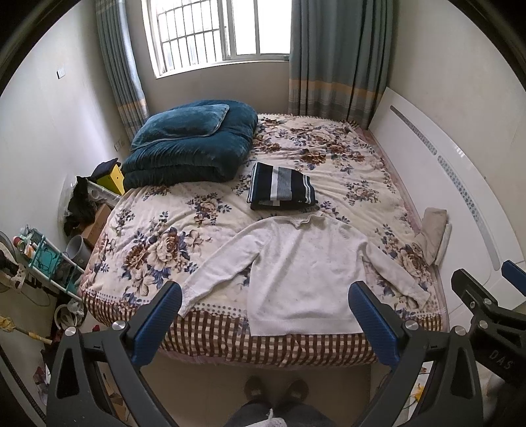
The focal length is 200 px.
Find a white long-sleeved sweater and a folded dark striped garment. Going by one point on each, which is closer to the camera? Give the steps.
White long-sleeved sweater: pixel (302, 269), depth ~ 78.5 cm
Folded dark striped garment: pixel (281, 190), depth ~ 95.2 cm
Comparison: 78.5 < 95.2
Closer to the camera: white long-sleeved sweater
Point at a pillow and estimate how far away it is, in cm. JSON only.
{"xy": [183, 123], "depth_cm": 110.6}
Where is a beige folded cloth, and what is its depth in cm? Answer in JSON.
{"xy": [433, 233], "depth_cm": 77.0}
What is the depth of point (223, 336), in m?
0.634
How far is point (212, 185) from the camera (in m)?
1.103
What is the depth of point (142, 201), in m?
1.063
